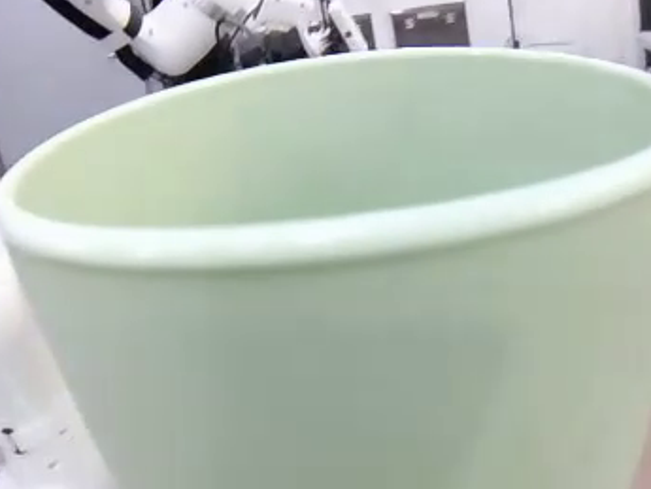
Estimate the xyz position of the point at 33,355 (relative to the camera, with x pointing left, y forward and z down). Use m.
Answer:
(0.277, 0.601, 0.097)

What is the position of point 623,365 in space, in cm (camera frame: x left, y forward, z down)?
(-2.8, 5.9, 1.1)

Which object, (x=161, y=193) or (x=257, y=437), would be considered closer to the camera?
(x=257, y=437)

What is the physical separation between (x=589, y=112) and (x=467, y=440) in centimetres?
5.7

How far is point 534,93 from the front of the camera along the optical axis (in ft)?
0.326

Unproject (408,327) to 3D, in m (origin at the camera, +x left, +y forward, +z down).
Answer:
(-0.006, 0.049, 0.006)

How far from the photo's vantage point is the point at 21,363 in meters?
0.591

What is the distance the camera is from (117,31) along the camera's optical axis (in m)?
0.797

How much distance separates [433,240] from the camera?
46mm

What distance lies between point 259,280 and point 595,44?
3.960 meters

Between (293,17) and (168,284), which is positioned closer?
(168,284)

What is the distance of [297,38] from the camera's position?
2.704ft

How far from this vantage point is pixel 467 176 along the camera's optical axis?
113 mm

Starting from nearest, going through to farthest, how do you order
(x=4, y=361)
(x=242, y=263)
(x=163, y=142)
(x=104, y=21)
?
(x=242, y=263) → (x=163, y=142) → (x=4, y=361) → (x=104, y=21)

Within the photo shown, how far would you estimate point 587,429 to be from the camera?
6.0 centimetres

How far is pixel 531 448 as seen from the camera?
0.189 ft

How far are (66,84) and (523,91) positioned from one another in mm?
4166

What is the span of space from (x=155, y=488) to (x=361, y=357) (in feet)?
0.099

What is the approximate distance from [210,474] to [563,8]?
3885 millimetres

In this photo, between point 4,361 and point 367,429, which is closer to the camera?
point 367,429

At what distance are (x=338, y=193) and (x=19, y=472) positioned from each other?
0.670 meters

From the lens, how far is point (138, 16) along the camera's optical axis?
0.824m

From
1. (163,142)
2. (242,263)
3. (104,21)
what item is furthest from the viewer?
(104,21)
